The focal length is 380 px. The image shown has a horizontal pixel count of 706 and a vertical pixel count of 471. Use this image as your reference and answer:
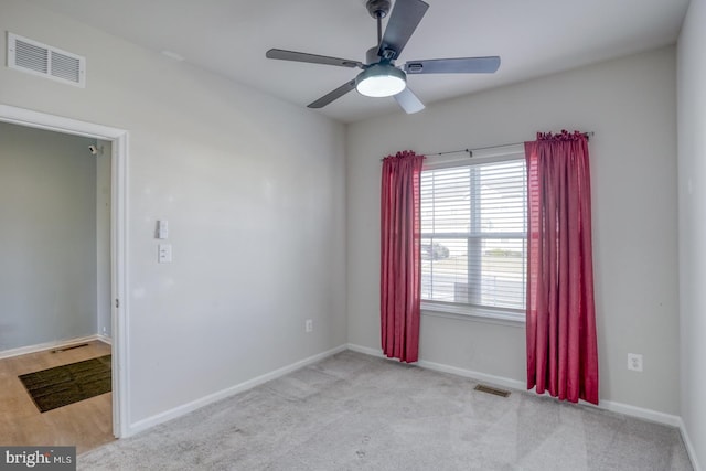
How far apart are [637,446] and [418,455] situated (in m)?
1.37

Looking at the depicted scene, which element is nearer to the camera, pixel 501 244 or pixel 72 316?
pixel 501 244

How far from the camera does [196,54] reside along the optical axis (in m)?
2.71

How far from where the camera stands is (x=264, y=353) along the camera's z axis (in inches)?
135

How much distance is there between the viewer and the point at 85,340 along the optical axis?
15.3 feet

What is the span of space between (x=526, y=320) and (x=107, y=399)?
349cm

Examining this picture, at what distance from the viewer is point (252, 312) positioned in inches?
131

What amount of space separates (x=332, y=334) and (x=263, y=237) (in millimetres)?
1444

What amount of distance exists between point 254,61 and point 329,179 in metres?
1.59

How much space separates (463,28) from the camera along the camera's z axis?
2359 millimetres

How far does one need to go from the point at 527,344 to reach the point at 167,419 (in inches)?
111

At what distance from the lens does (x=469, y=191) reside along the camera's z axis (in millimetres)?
3521

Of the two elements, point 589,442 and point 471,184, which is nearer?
point 589,442

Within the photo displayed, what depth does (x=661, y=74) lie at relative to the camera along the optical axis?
2637 mm

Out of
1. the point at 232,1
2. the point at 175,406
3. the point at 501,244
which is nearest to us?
the point at 232,1

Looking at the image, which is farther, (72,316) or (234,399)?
(72,316)

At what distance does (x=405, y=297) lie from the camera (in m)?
3.77

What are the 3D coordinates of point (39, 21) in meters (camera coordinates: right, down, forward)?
(-1.79, -1.22, 2.15)

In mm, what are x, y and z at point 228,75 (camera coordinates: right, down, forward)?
(-1011, -1303, 3062)

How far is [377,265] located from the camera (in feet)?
13.6

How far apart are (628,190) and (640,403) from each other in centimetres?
154

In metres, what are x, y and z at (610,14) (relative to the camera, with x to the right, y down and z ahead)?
(1.53, -1.31, 2.23)

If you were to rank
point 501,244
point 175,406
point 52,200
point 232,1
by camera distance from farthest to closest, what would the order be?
point 52,200 > point 501,244 > point 175,406 > point 232,1
